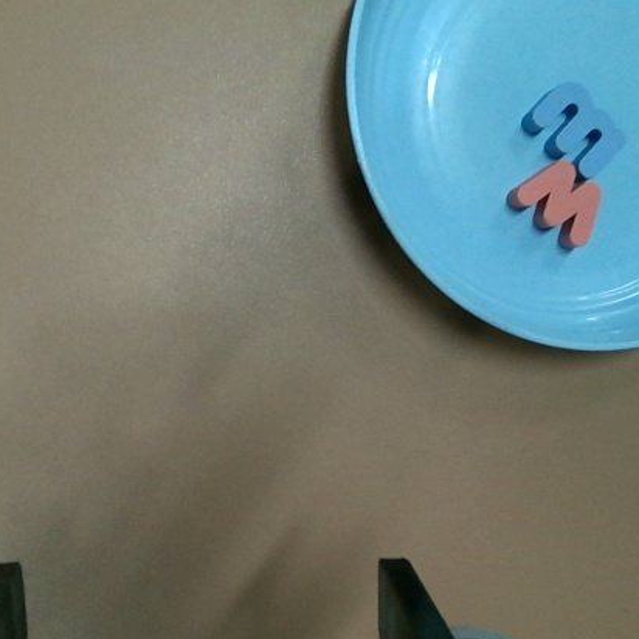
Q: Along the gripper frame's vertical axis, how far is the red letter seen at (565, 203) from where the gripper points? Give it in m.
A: It's 0.109m up.
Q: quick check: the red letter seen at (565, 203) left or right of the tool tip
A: Right for the red letter seen at (565, 203).
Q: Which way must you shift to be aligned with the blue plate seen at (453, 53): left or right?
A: Right, as far as I can tell.
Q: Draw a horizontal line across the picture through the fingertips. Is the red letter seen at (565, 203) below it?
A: No.
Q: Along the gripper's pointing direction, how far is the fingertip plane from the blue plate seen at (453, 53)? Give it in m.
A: About 0.093m, forward only.
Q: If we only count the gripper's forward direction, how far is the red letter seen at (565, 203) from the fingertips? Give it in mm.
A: About 84mm along the axis.
